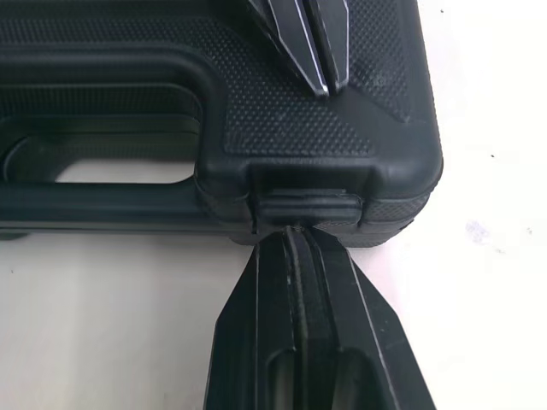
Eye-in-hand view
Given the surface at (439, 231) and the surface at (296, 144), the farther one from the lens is the surface at (439, 231).
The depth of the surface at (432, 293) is 115 mm.
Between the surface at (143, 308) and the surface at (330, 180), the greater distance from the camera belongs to the surface at (143, 308).
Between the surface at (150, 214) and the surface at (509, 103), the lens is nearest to the surface at (150, 214).
